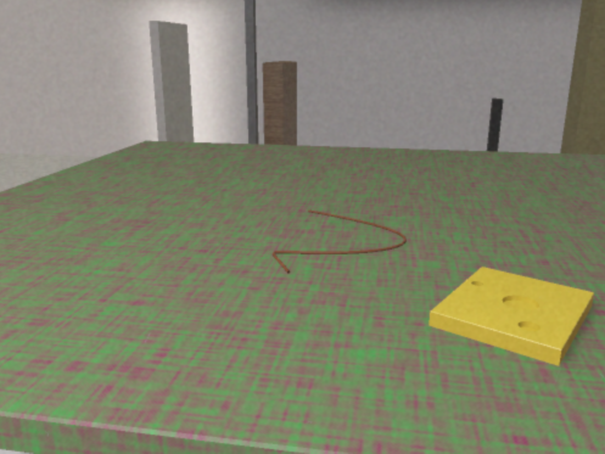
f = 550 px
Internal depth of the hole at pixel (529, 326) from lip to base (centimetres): 0.5
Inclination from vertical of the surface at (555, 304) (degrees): 90
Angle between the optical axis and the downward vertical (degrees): 72
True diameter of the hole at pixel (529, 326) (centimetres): 1.6
